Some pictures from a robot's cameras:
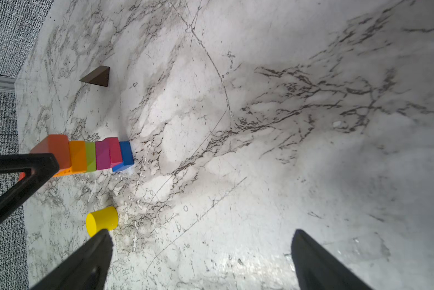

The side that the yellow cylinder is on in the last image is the left.
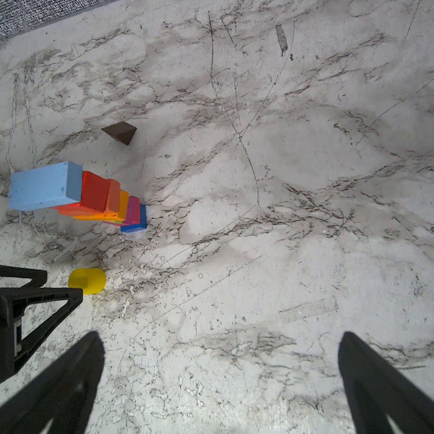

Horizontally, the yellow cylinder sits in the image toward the left.
